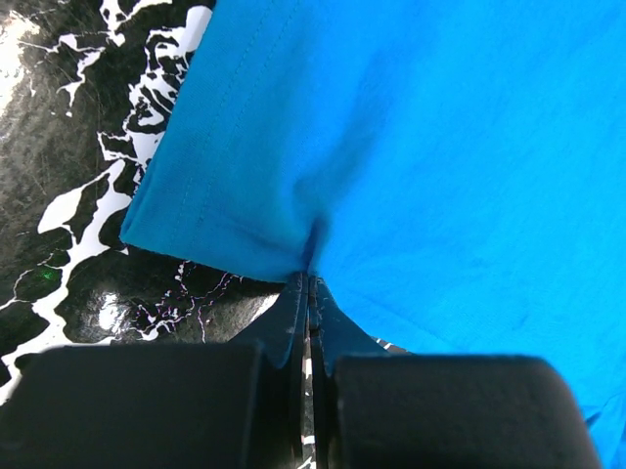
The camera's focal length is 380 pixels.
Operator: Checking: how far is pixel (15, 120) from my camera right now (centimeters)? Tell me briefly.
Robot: In camera coordinates, pixel (15, 120) has a depth of 10 centimeters.
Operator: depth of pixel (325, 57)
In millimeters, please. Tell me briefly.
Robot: Along the camera's viewing axis, pixel (325, 57) is 125 millimeters out.
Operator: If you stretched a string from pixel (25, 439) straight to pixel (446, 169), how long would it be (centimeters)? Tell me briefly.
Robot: The direct distance between pixel (25, 439) and pixel (446, 169) works out to 17 centimeters.
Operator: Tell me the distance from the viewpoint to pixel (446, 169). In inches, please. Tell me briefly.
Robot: Looking through the camera, pixel (446, 169) is about 7 inches away.
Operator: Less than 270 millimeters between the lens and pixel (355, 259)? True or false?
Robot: True
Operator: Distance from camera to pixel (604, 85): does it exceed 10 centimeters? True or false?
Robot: True
